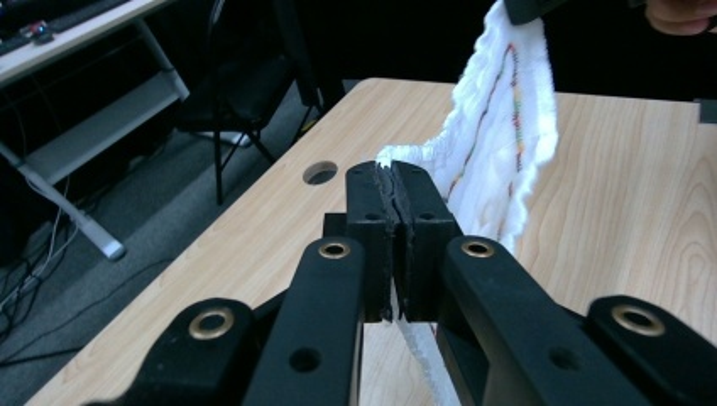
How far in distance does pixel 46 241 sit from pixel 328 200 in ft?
5.996

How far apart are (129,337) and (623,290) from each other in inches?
18.44

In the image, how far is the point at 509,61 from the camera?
232 millimetres

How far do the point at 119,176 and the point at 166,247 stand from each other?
0.732 metres

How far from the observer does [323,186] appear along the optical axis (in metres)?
0.479

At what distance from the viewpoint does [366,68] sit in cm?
140.8

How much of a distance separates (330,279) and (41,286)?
1921 mm

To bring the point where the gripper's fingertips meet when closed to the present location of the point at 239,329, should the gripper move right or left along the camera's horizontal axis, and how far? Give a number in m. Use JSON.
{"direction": "left", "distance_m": 0.029}

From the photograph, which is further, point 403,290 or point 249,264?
point 249,264

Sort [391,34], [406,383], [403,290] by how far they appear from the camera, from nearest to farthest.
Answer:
1. [403,290]
2. [406,383]
3. [391,34]

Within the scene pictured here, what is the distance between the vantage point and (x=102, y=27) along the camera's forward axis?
4.044 ft

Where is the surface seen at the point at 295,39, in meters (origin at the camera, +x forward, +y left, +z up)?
(1.339, 0.226, 0.597)

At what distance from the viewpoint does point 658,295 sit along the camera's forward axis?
288 mm

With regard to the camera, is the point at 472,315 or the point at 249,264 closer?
the point at 472,315

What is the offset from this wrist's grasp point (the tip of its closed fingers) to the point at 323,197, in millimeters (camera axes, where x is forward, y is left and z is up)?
(354, 53, 13)

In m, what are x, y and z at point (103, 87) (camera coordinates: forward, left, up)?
(1.686, 1.174, 0.535)

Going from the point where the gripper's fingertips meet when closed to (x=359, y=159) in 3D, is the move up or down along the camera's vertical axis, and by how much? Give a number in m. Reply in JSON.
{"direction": "up", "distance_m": 0.065}

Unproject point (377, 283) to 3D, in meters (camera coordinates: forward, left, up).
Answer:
(0.087, -0.005, -0.019)

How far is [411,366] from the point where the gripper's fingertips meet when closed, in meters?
0.222

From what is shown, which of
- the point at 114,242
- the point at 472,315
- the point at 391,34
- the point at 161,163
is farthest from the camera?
the point at 161,163

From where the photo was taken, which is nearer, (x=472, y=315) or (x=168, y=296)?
(x=472, y=315)

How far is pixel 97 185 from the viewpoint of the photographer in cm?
182.9

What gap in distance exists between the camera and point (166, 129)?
2.063 meters

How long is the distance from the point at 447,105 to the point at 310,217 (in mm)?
271

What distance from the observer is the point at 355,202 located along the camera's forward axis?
93mm

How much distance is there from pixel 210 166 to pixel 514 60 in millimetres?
1788

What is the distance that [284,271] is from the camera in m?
0.394
